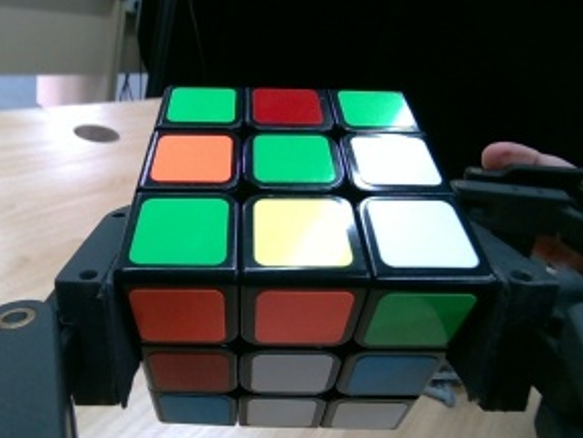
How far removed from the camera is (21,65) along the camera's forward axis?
1.480 meters

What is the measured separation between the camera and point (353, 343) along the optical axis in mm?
80

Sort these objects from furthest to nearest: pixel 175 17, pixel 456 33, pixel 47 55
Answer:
pixel 47 55 > pixel 175 17 > pixel 456 33

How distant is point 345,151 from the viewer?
0.091m

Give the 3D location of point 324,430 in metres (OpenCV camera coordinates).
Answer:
(0.017, 0.110, 0.229)

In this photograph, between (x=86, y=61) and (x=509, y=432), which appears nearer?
(x=509, y=432)

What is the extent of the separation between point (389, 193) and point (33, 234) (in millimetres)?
285

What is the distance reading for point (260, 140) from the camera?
91 mm

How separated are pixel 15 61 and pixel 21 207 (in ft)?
4.899

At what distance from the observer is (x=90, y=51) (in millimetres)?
1682

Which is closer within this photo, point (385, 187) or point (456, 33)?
point (385, 187)

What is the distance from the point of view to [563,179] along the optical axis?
0.733ft

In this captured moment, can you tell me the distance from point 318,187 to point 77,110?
511 millimetres

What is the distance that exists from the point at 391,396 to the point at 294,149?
0.182ft

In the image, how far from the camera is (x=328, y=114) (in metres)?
0.099

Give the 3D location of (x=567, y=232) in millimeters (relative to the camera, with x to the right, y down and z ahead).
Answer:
(121, 6, 210)

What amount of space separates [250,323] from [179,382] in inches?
1.00

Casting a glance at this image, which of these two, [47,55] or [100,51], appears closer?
[47,55]

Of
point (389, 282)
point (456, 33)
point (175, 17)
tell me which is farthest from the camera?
point (175, 17)

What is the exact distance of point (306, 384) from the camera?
8.9 centimetres

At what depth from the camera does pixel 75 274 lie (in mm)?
70

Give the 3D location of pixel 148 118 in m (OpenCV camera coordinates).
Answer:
(-0.184, -0.129, 0.550)

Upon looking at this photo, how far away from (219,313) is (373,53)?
122.8 centimetres
